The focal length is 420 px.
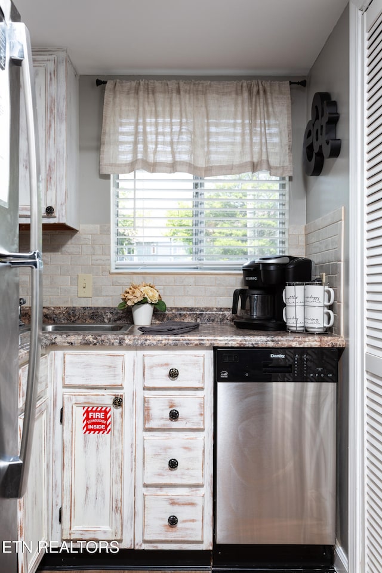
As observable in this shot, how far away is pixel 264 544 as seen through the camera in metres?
1.85

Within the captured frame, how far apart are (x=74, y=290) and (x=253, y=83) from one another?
5.25ft

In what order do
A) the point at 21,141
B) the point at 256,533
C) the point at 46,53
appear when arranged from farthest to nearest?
the point at 46,53 → the point at 256,533 → the point at 21,141

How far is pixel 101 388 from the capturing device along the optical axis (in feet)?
6.13

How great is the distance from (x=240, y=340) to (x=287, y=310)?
0.35 m

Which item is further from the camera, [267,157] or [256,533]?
[267,157]

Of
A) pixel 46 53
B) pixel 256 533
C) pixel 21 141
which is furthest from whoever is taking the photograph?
pixel 46 53

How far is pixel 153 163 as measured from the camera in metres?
2.46

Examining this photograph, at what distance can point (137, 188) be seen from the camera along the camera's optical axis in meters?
2.54

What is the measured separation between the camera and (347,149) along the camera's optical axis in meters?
1.81

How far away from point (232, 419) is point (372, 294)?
0.78m

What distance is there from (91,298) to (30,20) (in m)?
1.42

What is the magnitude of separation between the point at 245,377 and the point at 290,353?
0.73 feet

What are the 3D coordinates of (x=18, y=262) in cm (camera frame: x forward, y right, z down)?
(80, -33, -5)

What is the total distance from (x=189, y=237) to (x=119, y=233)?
1.40 feet

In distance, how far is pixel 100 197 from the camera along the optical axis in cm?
253

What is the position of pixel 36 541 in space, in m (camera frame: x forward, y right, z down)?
(1.71, -0.62, 1.03)

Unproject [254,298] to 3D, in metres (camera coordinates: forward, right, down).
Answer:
(2.18, 0.33, 0.06)

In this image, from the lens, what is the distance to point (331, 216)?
2.01 meters

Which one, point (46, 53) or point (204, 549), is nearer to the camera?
point (204, 549)

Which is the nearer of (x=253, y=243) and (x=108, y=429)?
(x=108, y=429)

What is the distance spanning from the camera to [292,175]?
251cm

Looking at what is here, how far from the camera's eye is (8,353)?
2.68ft
